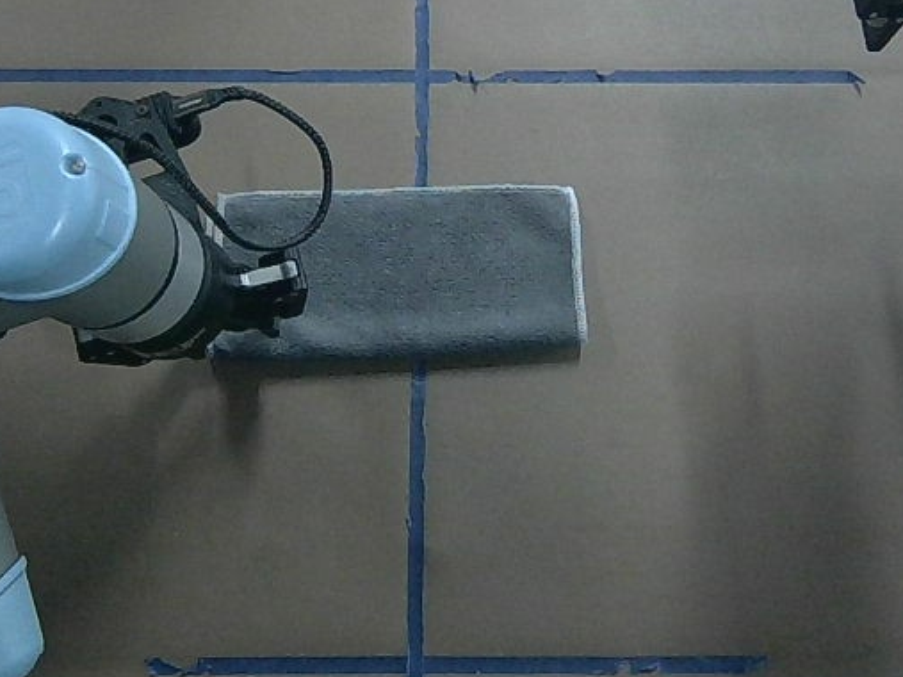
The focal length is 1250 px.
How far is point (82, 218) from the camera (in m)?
0.49
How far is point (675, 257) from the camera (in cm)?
85.3
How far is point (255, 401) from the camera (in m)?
0.81
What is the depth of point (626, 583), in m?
0.77
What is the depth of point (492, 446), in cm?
80.2
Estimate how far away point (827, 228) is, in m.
0.86
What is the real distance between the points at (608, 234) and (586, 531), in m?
0.20
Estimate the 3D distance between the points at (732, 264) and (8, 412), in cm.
49.1
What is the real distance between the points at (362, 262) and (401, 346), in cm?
6.5
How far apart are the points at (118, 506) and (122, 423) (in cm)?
5.3
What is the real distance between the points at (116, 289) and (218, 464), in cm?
28.0
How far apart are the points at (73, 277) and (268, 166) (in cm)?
36.5
